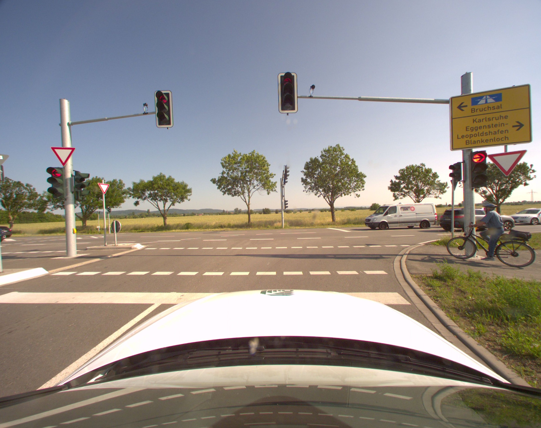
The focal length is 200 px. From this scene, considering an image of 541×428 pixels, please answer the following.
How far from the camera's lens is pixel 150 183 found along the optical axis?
107 ft

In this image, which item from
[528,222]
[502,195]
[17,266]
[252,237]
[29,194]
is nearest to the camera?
[17,266]

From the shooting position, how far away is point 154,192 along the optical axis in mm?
35958

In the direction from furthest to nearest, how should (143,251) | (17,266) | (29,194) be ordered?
(29,194) → (143,251) → (17,266)

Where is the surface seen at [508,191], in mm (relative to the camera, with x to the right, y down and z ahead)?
(38746, -3454, 33519)

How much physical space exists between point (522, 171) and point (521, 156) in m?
41.7

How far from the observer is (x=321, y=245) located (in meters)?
9.68

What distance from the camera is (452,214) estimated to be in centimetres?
912

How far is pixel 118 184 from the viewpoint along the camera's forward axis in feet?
123

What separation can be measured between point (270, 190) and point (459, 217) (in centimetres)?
2497

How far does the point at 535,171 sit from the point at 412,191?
55.5ft

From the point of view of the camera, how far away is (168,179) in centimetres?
3334

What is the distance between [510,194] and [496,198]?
2068 millimetres

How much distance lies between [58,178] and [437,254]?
1415 centimetres

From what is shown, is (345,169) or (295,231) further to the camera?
(345,169)

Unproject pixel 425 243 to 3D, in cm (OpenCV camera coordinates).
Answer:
(709, 140, 946)

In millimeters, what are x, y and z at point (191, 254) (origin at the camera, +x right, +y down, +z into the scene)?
(-3289, 1619, 8044)

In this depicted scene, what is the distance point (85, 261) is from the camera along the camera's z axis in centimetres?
687

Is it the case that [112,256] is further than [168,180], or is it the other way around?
[168,180]

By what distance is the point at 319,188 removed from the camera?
36.2 metres

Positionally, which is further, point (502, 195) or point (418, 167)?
point (502, 195)

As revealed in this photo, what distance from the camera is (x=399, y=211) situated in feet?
58.1

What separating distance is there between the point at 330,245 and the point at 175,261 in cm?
651
